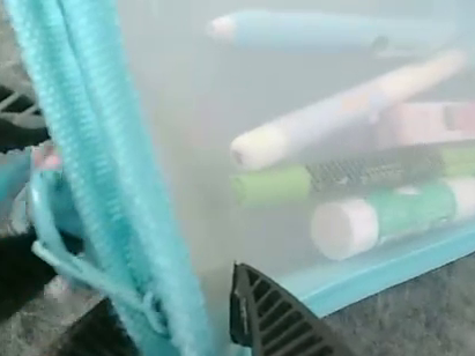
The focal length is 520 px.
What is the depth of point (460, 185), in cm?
21.8
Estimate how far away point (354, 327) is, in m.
0.210
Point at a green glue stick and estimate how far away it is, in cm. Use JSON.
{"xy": [348, 227], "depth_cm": 19.7}
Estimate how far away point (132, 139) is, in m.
0.106
